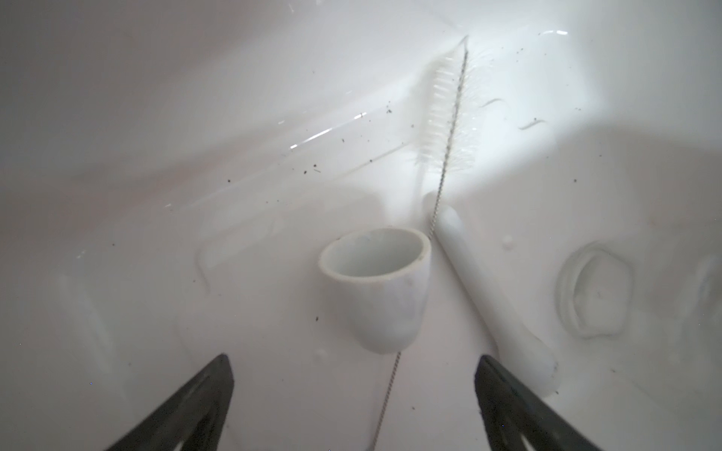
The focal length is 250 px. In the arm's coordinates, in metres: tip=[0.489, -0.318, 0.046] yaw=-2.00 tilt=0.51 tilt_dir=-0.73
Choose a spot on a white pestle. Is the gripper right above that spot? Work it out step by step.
White pestle: at (527, 357)
Going straight down, the gripper lands at: (341, 344)
Offset right in the picture: about 0.097 m
Offset up in the picture: about -0.013 m
Picture right, in the arm's axes = (cos(yaw), sin(yaw)) = (cos(-2.00), sin(-2.00)) = (-0.416, -0.909)
Picture up, in the arm's axes = (-sin(yaw), cos(yaw)) = (0.909, -0.416)
Move = offset right * picture right + offset up * picture up = 0.097 * (-0.416, -0.909) + (-0.013) * (0.909, -0.416) = (-0.052, -0.083) m
Target = tip + move = (0.489, -0.318) + (-0.052, -0.083) = (0.437, -0.401) m
Distance to move = sqrt((-0.052)^2 + (-0.083)^2) = 0.098 m
Lined up (within 0.02 m)? 0.098 >= 0.02, so no
